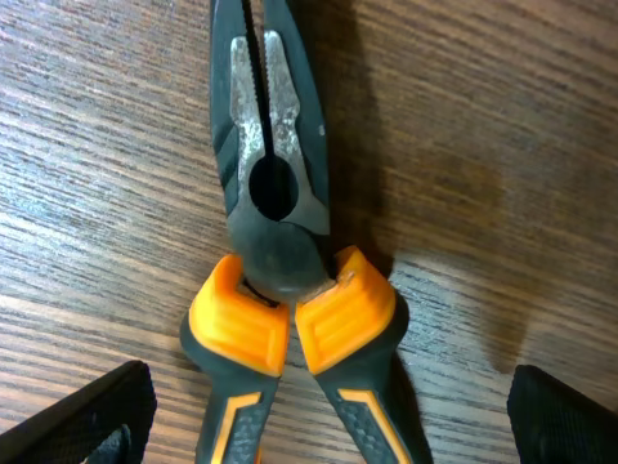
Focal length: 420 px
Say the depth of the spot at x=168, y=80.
75 millimeters, roughly.
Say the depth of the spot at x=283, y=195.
70 millimeters, roughly.
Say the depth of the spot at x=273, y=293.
74 millimeters, roughly.
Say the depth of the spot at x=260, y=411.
84 millimeters, roughly.
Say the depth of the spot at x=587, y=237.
82 millimeters, roughly.
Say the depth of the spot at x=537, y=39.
67 millimeters, roughly.
